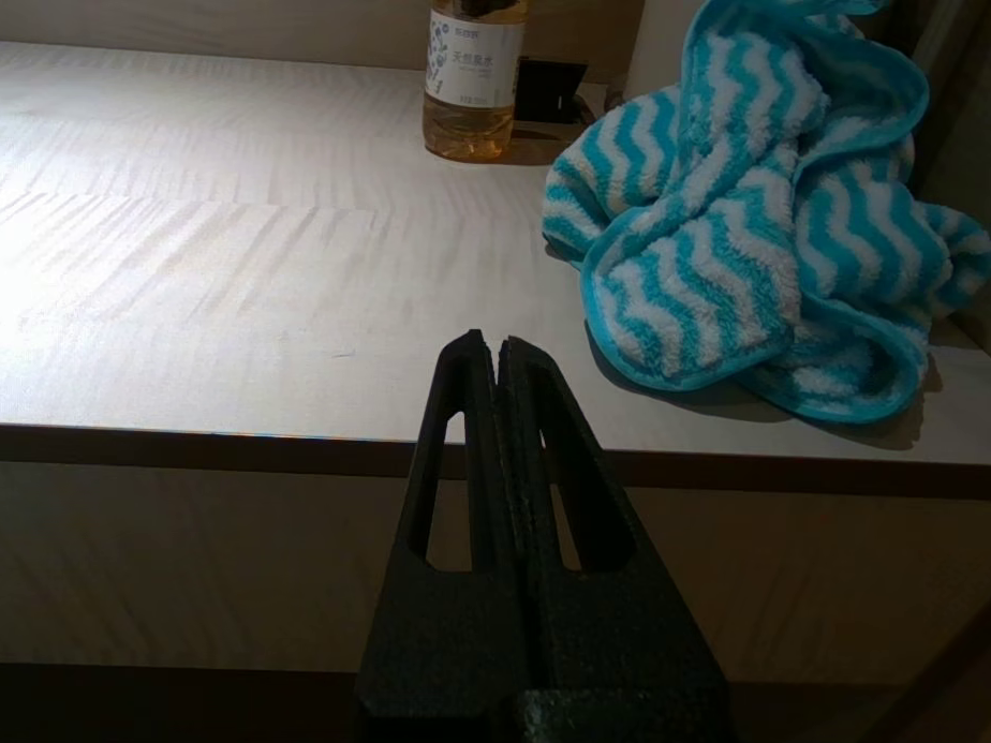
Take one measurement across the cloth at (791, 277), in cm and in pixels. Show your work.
Physical size: about 19.1 cm
Endpoints: (684, 48), (859, 422)
Apparent size = sqrt((859 - 684)^2 + (422 - 48)^2) = 413 px
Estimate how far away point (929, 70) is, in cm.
35.9
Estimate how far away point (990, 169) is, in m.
0.351
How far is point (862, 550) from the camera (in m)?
0.309
